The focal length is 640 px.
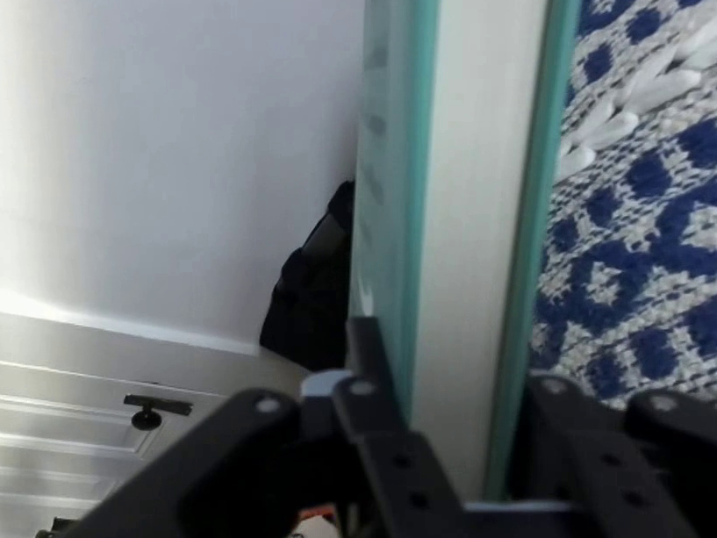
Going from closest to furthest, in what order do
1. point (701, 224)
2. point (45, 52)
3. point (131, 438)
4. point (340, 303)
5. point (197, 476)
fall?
point (197, 476) < point (701, 224) < point (45, 52) < point (340, 303) < point (131, 438)

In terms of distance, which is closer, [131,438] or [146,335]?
[146,335]

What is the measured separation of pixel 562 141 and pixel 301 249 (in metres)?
0.693

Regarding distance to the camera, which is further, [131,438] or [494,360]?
[131,438]

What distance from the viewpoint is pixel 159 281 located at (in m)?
0.985

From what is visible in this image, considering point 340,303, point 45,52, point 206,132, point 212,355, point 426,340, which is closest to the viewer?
point 426,340

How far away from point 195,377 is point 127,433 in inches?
10.22

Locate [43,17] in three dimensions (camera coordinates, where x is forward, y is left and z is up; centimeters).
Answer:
(66.8, 33.7, 27.0)

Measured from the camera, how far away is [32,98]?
732mm

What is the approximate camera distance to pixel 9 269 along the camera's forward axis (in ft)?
3.018

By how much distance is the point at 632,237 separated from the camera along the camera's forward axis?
251 millimetres

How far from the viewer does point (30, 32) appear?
67.7 cm

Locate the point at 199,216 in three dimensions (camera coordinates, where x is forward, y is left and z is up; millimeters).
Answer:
(901, 226, 75)

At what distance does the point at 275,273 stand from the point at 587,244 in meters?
0.776

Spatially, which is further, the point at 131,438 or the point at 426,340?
the point at 131,438

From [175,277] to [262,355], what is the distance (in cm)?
24.1

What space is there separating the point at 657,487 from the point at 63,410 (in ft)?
4.248

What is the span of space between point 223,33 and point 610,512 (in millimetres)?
723

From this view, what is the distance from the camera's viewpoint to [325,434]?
11.9cm

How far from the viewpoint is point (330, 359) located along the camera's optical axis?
97.1 centimetres

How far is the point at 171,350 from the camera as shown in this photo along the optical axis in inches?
43.13

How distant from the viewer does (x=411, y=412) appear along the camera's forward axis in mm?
127

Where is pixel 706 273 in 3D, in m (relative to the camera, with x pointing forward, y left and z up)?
(0.219, -0.112, -0.002)
